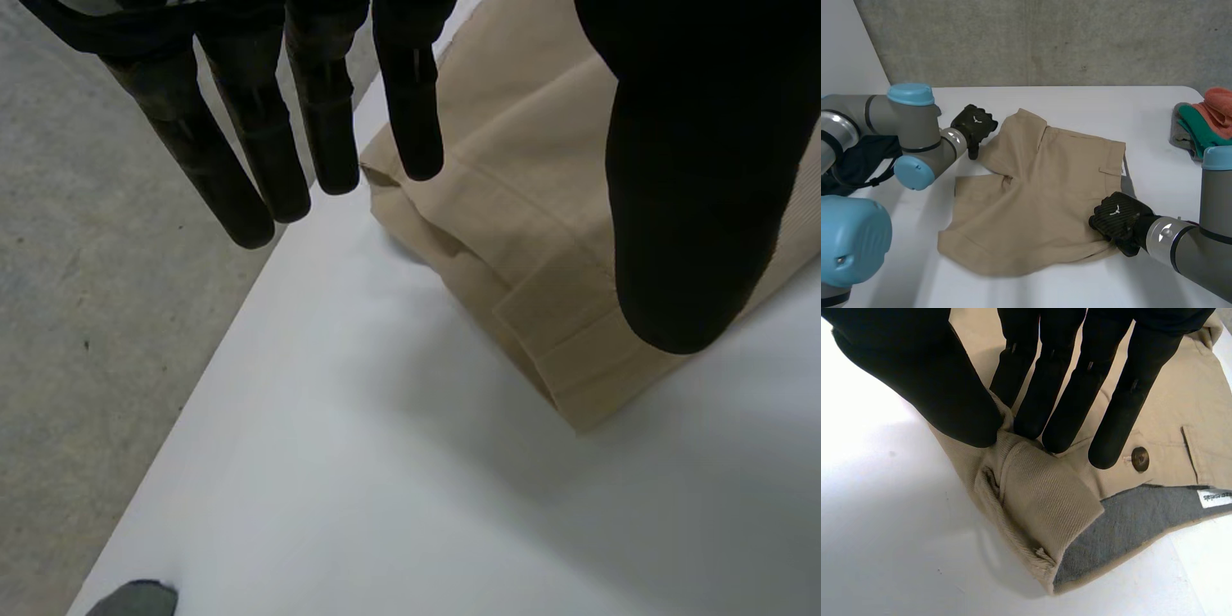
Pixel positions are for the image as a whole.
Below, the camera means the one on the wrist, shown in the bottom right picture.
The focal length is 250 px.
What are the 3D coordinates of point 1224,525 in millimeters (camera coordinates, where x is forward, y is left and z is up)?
(232, -185, -61)

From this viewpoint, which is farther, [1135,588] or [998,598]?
[1135,588]

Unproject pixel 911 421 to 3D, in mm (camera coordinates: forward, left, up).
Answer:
(140, 62, 22)

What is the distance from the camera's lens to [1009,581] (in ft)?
0.428

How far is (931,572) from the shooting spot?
0.119 meters

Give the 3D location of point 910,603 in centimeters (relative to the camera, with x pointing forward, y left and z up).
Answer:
(11.2, 5.1, -6.4)

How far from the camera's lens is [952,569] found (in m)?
0.123

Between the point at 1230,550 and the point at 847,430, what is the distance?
0.992 ft

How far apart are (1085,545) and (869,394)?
152 millimetres

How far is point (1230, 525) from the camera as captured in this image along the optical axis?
0.236 m

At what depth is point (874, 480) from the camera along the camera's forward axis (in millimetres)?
124

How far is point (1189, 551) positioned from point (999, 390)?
18.9 cm

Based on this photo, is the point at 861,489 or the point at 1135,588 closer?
the point at 861,489

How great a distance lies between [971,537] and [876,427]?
0.251ft

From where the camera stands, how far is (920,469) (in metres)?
0.133

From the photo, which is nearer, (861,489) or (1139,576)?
(861,489)

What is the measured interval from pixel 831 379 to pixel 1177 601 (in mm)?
254

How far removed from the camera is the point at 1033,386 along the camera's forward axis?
0.129m

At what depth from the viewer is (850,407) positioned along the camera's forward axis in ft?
0.430

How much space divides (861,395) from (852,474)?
0.146ft

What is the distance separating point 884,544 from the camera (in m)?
0.116
